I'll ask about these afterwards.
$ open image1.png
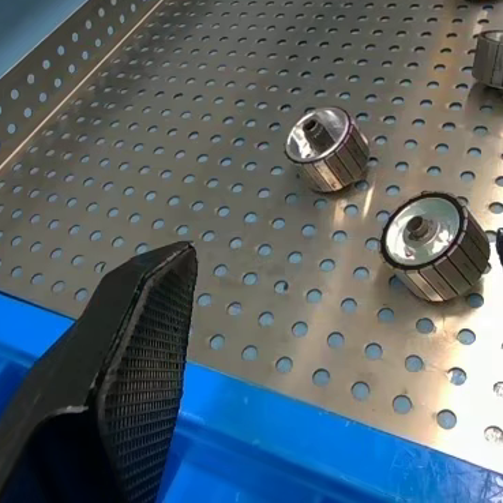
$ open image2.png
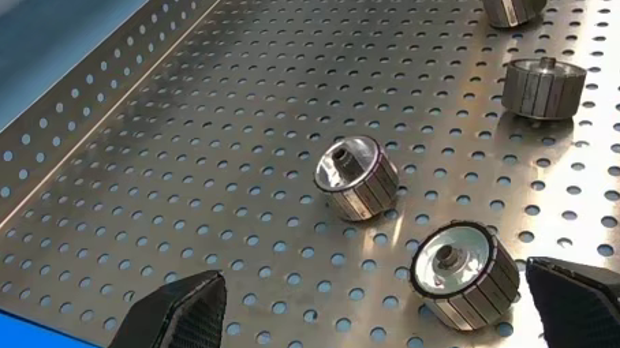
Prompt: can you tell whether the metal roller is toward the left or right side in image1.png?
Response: Right.

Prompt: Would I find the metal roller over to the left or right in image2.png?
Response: Right.

